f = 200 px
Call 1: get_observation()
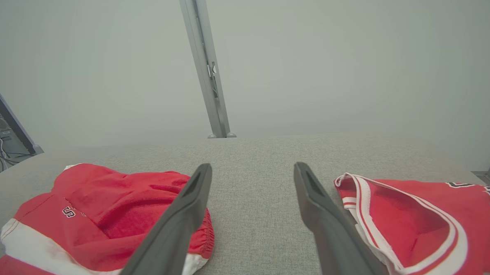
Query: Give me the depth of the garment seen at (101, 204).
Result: Its depth is about 10.2 inches.
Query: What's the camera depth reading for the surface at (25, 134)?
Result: Estimated at 39.6 inches.
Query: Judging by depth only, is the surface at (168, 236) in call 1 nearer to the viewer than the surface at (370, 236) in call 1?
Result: yep
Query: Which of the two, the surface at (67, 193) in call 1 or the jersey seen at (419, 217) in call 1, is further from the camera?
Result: That's the surface at (67, 193) in call 1.
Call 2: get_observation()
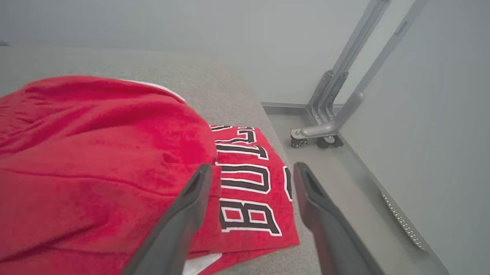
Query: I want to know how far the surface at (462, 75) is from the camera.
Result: Around 15.8 inches.
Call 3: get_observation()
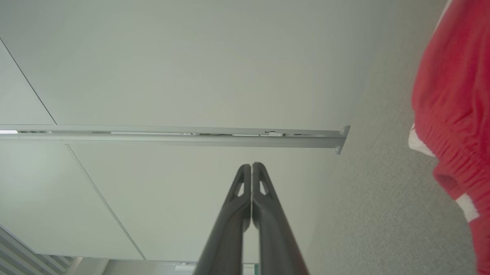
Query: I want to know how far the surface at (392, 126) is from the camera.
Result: The camera is 9.4 inches from the surface at (392, 126).
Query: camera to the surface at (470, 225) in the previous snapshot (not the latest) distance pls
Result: The camera is 15.7 inches from the surface at (470, 225) in the previous snapshot (not the latest).
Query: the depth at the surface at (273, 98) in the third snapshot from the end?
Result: The depth is 28.1 inches.
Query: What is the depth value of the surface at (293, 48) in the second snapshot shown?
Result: 25.8 inches.
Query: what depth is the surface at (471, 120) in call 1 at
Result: It's 23.5 inches away.
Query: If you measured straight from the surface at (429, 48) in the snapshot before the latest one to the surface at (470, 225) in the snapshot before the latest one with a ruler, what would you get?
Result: It comes to 16.1 inches.
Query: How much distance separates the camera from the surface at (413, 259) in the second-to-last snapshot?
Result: The surface at (413, 259) in the second-to-last snapshot sits about 20.8 inches away.
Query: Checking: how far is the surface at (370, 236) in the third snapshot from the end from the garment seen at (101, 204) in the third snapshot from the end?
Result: Roughly 12.3 inches.
